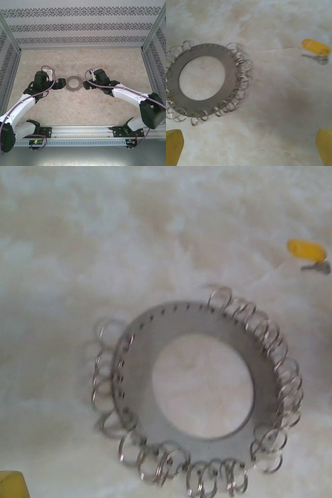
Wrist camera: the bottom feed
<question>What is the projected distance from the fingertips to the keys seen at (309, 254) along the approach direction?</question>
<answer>The approach depth from the fingertips to the keys seen at (309, 254) is about 13.0 inches.</answer>
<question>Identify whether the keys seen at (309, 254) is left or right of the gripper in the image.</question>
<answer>The side of the gripper that the keys seen at (309, 254) is on is the right.</answer>
